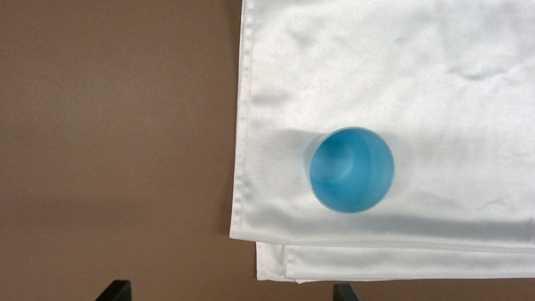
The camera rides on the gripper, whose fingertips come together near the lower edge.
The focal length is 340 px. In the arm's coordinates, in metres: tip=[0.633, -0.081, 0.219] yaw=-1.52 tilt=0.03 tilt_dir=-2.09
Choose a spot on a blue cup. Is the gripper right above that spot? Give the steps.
Blue cup: at (352, 170)
Spot straight below the gripper: (239, 206)
Error right in the picture ≈ 0.123 m
Error up in the picture ≈ 0.037 m
Picture right, in the arm's axes = (cos(yaw), sin(yaw)) = (cos(-1.52), sin(-1.52)) = (0.051, -0.999)
Picture up, in the arm's axes = (-sin(yaw), cos(yaw)) = (0.999, 0.051)
Move = error right × picture right + error up × picture up = 0.123 × (0.051, -0.999) + 0.037 × (0.999, 0.051) = (0.043, -0.121) m
New position = tip + move = (0.633, -0.081) + (0.043, -0.121) = (0.676, -0.202) m
Distance to move = √(0.043² + (-0.121)²) = 0.128 m
Lined up (within 0.02 m)? 0.128 ≥ 0.02, so no
